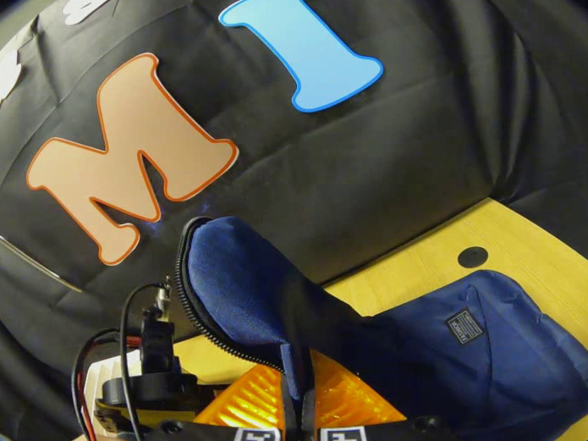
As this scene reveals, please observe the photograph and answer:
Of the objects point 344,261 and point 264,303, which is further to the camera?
point 344,261

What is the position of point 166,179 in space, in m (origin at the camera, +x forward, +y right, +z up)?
(0.382, -0.197, 0.075)

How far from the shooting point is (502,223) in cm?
37.2

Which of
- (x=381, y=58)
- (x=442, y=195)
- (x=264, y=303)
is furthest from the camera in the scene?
(x=442, y=195)

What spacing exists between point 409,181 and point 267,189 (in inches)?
9.11

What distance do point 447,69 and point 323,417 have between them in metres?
0.510

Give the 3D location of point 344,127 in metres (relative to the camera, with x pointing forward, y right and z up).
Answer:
(0.375, 0.074, 0.158)

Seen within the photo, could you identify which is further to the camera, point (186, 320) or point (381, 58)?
point (186, 320)

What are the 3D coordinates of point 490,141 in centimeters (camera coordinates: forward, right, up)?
(38.3, 35.7, 17.3)

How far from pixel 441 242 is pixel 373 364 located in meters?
0.298

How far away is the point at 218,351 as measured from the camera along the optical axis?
50.8 cm

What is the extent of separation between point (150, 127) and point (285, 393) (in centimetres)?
41.5

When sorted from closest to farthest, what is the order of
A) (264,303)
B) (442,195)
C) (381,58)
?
(264,303), (381,58), (442,195)

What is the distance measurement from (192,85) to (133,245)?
0.320m

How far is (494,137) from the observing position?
0.377 m

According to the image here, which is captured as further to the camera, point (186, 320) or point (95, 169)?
point (186, 320)

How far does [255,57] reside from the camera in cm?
32.9

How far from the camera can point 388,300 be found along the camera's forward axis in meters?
0.387

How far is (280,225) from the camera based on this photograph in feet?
1.434

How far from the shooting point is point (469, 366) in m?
0.192

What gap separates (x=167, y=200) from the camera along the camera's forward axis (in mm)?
396

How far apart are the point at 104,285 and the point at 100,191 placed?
24.4cm

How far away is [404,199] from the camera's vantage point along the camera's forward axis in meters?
0.432
